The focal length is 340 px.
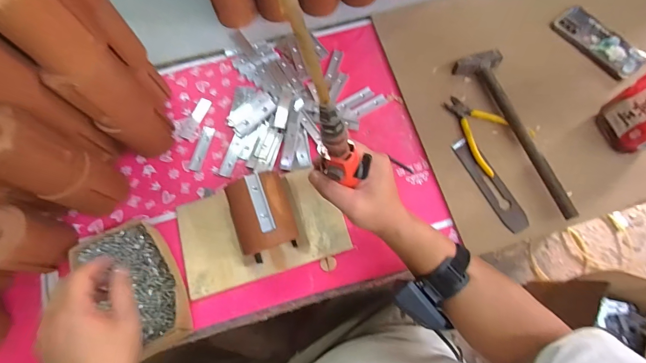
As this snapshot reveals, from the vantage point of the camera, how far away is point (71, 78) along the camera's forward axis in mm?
405

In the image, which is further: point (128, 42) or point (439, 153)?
point (439, 153)

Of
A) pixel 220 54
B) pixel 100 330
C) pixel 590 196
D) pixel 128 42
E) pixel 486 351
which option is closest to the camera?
pixel 100 330

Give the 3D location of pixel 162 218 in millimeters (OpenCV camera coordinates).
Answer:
(-248, 56, 545)

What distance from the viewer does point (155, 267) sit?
0.50 meters

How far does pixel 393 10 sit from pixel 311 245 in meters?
0.47

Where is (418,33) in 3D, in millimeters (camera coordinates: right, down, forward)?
(177, -274, 624)

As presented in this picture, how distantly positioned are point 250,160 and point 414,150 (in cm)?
27.3

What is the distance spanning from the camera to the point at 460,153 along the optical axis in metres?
0.56

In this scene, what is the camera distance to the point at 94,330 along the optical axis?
1.145 ft

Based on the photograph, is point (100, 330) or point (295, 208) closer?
point (100, 330)

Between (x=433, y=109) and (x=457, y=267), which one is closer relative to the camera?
(x=457, y=267)

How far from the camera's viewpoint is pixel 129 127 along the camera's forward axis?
1.625 ft

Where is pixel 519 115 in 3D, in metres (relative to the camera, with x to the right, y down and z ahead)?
(0.326, -0.110, 0.558)

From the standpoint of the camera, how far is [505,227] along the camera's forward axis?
513 mm

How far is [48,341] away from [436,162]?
53.0 centimetres

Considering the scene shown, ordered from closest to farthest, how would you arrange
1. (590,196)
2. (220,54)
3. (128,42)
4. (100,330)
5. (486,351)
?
(100,330), (486,351), (128,42), (590,196), (220,54)

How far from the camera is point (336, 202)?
0.39 meters

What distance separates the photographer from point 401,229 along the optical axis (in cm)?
41.5

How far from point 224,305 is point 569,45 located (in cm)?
71.4

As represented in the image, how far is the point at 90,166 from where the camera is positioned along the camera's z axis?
1.592 ft

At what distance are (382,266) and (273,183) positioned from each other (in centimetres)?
20.4

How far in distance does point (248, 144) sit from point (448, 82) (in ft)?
1.19
